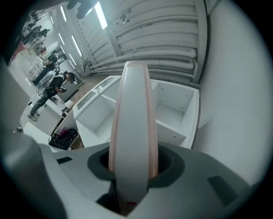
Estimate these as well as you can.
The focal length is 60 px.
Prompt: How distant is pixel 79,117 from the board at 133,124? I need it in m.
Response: 0.623

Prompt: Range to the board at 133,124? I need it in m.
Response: 0.068

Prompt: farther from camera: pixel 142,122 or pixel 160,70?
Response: pixel 160,70

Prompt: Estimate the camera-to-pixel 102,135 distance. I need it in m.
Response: 0.544

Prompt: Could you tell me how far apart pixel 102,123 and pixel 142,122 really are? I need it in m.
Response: 0.688

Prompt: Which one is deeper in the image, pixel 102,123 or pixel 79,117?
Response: pixel 102,123

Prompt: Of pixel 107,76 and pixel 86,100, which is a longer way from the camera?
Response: pixel 107,76

